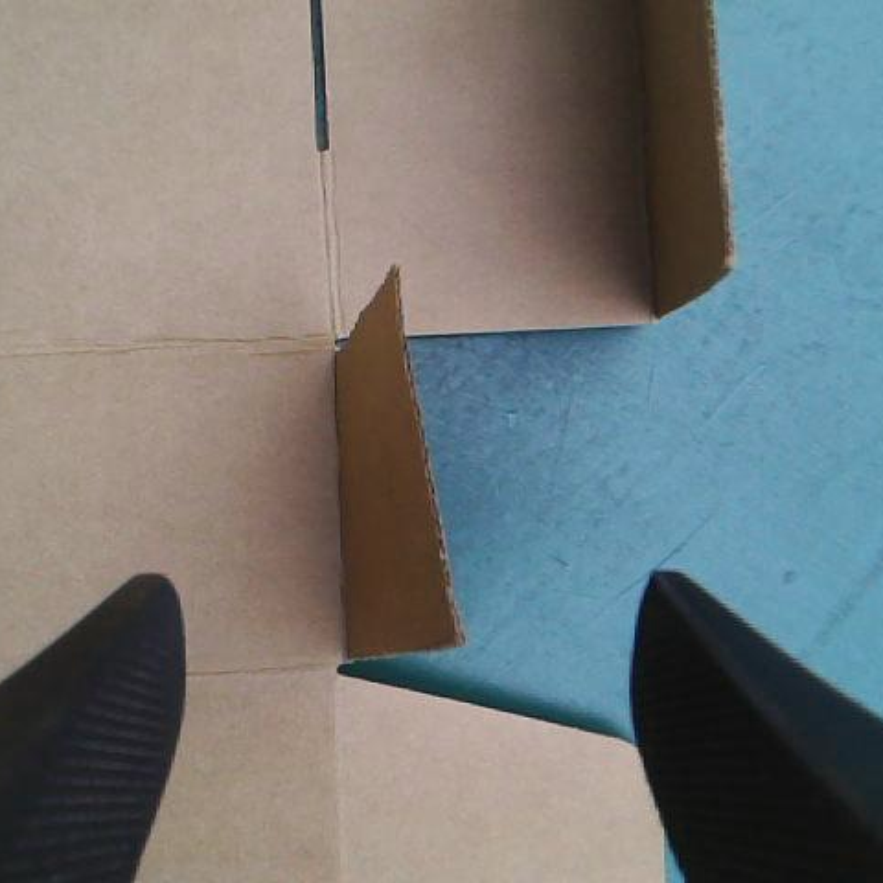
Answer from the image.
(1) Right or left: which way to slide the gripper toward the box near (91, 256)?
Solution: Left
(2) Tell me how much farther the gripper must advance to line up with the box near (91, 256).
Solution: 17.3 centimetres
